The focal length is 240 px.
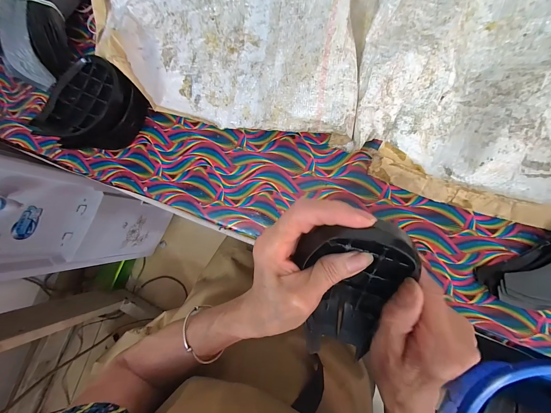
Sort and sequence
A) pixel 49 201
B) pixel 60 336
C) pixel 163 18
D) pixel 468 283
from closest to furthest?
pixel 468 283
pixel 163 18
pixel 49 201
pixel 60 336

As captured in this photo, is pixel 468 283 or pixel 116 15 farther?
pixel 116 15

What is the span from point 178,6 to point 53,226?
0.61m

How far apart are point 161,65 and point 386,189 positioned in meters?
0.37

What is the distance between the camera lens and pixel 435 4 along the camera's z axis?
29.5cm

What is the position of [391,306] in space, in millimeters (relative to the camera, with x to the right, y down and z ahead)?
(86, 75, 181)

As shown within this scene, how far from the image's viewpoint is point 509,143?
27.2 centimetres

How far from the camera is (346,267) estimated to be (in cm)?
18.0

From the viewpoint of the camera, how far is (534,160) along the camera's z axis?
0.28 meters

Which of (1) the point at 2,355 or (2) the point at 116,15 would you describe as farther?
(1) the point at 2,355

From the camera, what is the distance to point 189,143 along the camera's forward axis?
352mm

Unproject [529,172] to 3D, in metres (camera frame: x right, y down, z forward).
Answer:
(0.294, -0.039, 0.281)

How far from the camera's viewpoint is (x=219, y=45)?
13.43 inches

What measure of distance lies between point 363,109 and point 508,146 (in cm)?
16.6

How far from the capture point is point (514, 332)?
0.27m

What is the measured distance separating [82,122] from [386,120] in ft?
1.28

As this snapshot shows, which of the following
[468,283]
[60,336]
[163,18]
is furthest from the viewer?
[60,336]

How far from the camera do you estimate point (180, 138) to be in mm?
356

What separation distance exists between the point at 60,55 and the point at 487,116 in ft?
1.95

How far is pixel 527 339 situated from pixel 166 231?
3.670 ft

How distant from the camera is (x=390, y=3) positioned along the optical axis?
0.911 feet

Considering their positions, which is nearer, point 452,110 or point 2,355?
point 452,110

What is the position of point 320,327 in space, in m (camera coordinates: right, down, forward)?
(0.040, 0.108, 0.217)
